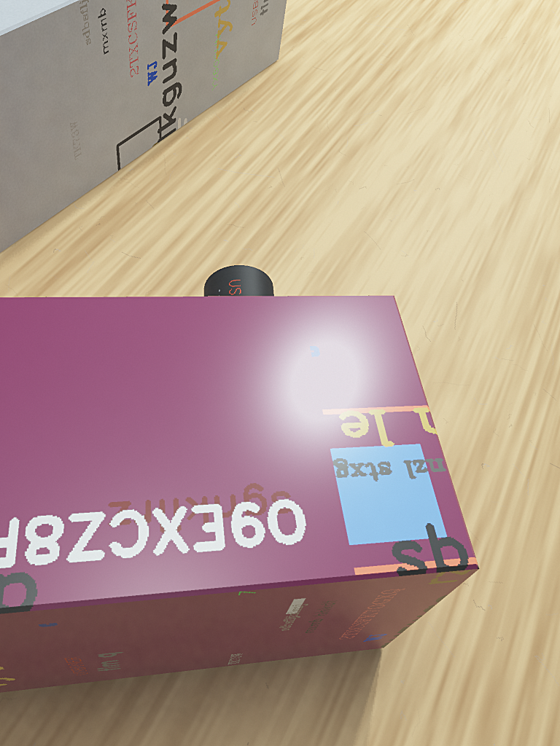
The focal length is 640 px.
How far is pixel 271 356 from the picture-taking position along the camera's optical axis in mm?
148

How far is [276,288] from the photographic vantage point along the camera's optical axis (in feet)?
0.85

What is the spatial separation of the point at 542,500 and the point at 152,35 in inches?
9.21

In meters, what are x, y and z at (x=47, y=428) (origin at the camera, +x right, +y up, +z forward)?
(-0.047, -0.011, 0.130)

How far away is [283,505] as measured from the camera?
0.13 meters

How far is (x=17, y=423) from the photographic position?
12.9 centimetres

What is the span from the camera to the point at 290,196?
29.4 centimetres

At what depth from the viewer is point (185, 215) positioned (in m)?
0.28

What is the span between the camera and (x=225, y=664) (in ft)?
0.56

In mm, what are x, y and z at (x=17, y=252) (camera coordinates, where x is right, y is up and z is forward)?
(-103, 48, 251)

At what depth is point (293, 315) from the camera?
15.7 centimetres

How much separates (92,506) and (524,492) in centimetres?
15.7

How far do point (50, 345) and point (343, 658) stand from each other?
0.386 ft

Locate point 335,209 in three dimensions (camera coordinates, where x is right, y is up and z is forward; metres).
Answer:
(0.026, 0.076, 0.293)

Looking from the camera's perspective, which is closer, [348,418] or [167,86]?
[348,418]

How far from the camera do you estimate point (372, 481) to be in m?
0.13

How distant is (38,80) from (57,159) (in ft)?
0.11

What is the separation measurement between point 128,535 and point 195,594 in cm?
1.7

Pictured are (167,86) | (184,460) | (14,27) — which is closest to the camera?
(184,460)

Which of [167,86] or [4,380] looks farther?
[167,86]

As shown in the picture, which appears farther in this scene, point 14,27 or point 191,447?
point 14,27

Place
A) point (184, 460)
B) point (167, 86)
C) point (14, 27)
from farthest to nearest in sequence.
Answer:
1. point (167, 86)
2. point (14, 27)
3. point (184, 460)
